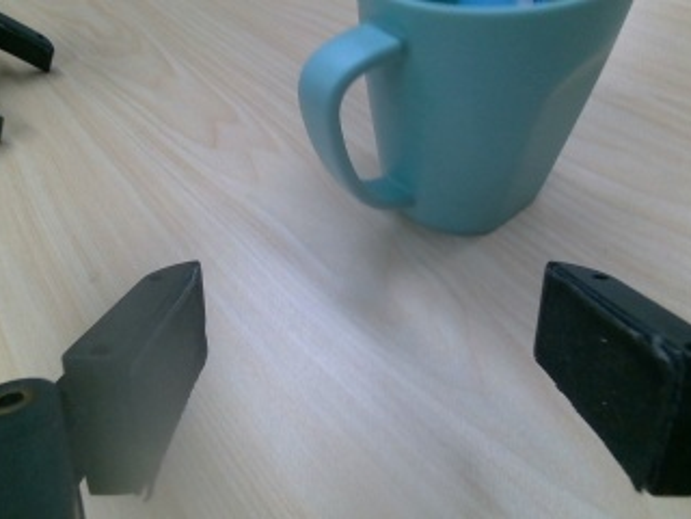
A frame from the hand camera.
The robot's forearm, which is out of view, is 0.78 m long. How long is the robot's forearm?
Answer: 0.78 m
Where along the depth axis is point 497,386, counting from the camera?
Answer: 6.6 inches
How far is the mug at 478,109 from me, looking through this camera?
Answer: 5.7 inches
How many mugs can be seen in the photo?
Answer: One mug
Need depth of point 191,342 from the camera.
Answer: 3.4 inches
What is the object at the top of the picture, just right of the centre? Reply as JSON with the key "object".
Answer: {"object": "teal mug"}
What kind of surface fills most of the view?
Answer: It is a pale surface with a light wood grain.
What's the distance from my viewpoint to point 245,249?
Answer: 8.4 inches
